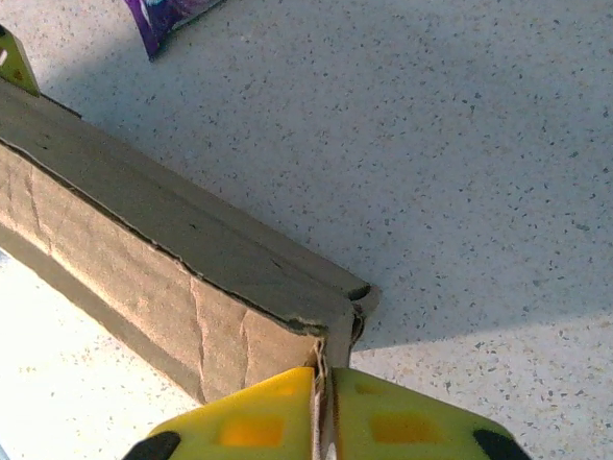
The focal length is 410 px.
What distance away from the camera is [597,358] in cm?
23.3

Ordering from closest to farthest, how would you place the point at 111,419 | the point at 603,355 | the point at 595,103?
the point at 603,355
the point at 595,103
the point at 111,419

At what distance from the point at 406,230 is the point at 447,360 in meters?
0.088

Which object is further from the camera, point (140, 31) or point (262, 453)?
point (140, 31)

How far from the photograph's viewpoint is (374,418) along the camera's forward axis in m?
0.070

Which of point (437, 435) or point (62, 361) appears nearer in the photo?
point (437, 435)

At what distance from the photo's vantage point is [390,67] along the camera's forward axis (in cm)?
29.4

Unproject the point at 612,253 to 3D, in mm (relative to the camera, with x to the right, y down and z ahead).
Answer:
(185, 14, 239)

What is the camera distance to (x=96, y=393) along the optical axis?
0.320 metres

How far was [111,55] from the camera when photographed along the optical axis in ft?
1.200

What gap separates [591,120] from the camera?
0.253m

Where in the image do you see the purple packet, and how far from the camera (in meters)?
(175, 3), 0.325 meters

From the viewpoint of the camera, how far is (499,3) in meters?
0.279

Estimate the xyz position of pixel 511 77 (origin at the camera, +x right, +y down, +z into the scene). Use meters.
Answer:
(0.138, -0.102, 0.270)

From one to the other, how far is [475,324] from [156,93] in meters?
0.305

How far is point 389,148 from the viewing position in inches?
11.24

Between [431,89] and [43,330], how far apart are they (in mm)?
362

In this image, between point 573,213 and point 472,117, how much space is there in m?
0.089
